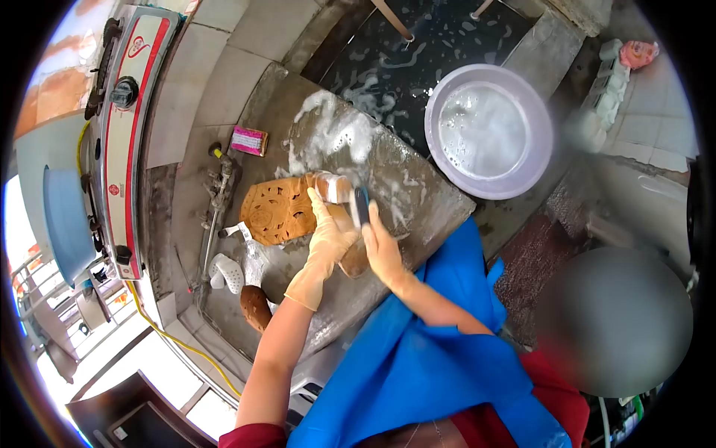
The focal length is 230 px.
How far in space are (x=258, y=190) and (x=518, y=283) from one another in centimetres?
143.8

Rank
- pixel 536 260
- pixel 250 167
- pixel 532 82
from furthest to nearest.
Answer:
pixel 536 260 > pixel 250 167 > pixel 532 82

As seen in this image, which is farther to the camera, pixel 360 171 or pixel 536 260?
pixel 536 260

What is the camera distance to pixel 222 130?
50.7 cm

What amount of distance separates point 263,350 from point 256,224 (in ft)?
1.21

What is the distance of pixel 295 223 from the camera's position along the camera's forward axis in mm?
540

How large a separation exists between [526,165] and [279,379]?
0.60m

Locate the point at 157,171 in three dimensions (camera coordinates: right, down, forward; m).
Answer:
(-0.443, -0.096, 0.364)

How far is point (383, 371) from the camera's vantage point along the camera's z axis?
0.24 metres

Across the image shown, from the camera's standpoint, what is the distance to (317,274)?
38.5cm

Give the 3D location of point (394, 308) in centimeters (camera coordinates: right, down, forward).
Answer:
(7.9, 19.0, 43.5)

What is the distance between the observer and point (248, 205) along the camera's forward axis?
57.8 cm

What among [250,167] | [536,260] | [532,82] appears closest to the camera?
[532,82]

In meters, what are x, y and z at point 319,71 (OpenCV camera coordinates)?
(-0.105, -0.416, 0.568)

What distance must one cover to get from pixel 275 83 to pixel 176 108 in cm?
26.4

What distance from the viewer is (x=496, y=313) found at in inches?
16.70

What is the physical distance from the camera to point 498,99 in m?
0.38

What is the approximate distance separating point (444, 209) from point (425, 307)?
0.20 meters

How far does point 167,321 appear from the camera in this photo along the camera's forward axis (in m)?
0.71

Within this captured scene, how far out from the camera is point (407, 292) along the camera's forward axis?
408 millimetres

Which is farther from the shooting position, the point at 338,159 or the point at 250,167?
the point at 250,167

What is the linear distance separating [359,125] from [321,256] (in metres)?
0.28
